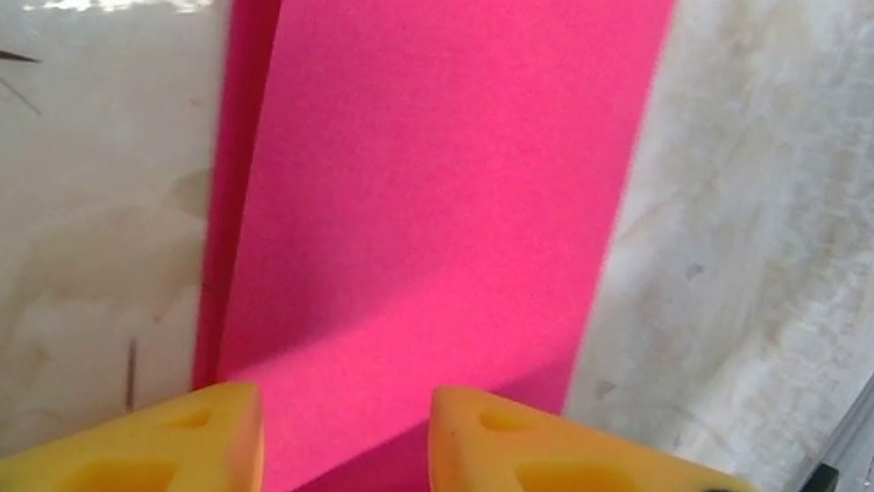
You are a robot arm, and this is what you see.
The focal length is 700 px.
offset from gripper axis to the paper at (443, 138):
1.5 cm to the right, then 2.7 cm up
